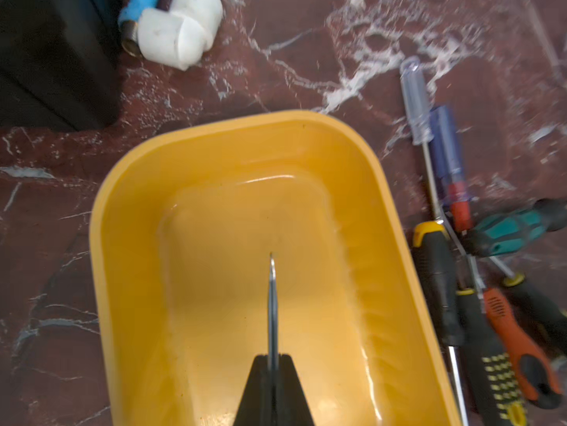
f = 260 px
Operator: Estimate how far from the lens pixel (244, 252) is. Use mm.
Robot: About 197 mm
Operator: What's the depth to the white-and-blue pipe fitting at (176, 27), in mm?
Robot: About 190 mm
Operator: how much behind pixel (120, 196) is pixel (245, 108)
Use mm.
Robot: About 84 mm
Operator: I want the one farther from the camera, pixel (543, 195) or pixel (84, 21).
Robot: Pixel (543, 195)
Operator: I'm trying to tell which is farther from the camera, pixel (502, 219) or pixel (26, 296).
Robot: Pixel (502, 219)
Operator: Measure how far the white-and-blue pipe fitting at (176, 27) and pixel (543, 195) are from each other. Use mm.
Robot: About 348 mm
